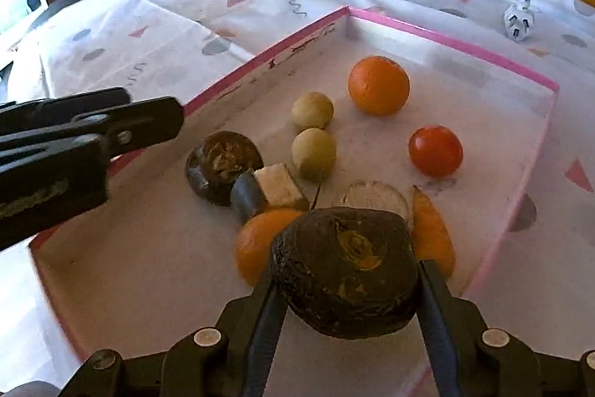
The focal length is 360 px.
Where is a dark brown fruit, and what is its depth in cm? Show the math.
Pixel: (222, 166)
Opposite edges: (196, 194), (245, 136)
Apparent size = √((245 − 196)² + (194 − 136)²) = 76 px
True size ≈ 4.1 cm
Depth = focal length × true size ÷ apparent size = 360 × 4.1 ÷ 76 = 19.4 cm
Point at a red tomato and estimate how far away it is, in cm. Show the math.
Pixel: (435, 150)
Opposite edges: (415, 131), (455, 171)
Apparent size = √((455 − 415)² + (171 − 131)²) = 57 px
True size ≈ 3.1 cm
Depth = focal length × true size ÷ apparent size = 360 × 3.1 ÷ 57 = 19.6 cm
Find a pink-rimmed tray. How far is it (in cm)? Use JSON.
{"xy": [445, 43], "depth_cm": 25.8}
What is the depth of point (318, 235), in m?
0.109
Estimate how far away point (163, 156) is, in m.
0.203
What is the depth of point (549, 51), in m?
0.302
